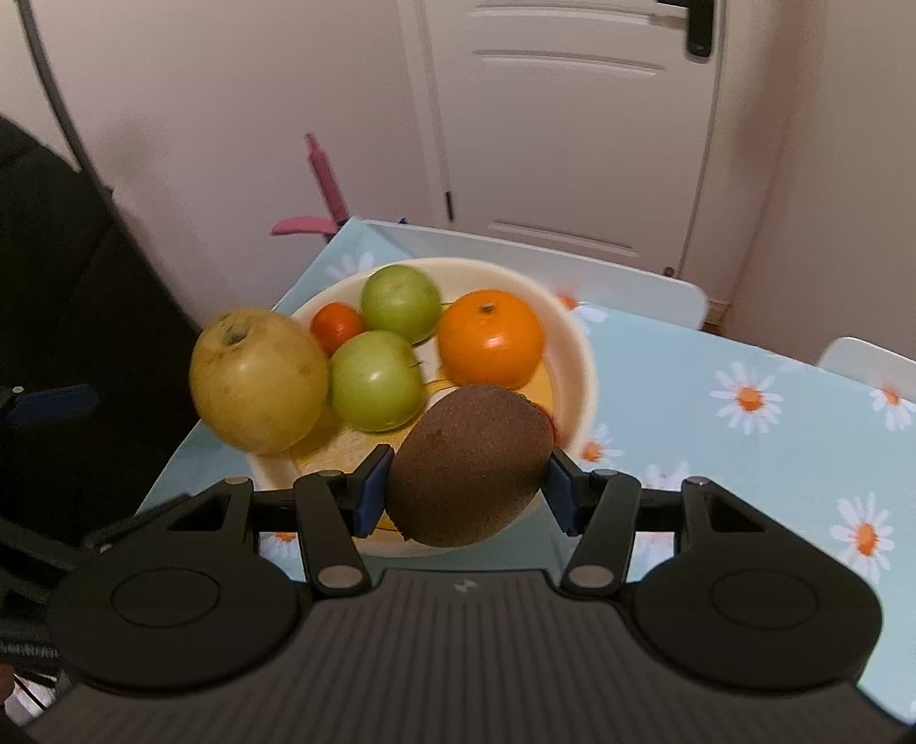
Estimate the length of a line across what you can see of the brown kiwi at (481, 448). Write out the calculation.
True span ≈ 5.5 cm
Endpoints: (421, 543), (517, 394)
Apparent span = √((517 − 421)² + (543 − 394)²) = 177 px
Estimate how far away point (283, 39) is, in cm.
63.8
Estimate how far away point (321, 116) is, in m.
0.828
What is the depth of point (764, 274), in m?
0.864
